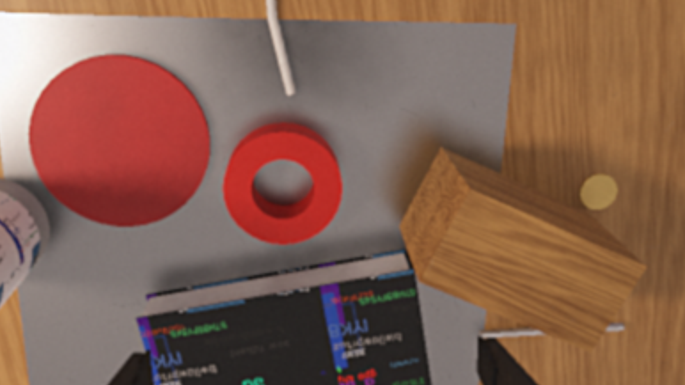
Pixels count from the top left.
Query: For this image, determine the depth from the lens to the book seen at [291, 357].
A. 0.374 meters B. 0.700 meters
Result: A
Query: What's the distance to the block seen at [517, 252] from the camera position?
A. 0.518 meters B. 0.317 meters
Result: B
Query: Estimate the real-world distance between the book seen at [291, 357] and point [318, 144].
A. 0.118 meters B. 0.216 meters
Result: A
